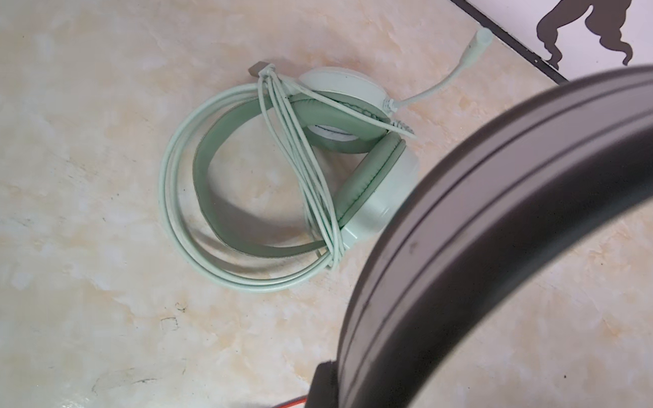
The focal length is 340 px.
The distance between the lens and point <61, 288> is 29 centimetres.
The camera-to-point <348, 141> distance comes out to 32 centimetres.
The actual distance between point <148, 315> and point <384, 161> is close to 24 centimetres.
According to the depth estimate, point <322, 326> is 34 centimetres from the camera.
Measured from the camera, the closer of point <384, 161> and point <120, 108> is point <384, 161>.
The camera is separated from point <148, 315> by 31 centimetres.
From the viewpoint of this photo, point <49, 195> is 30 centimetres away.
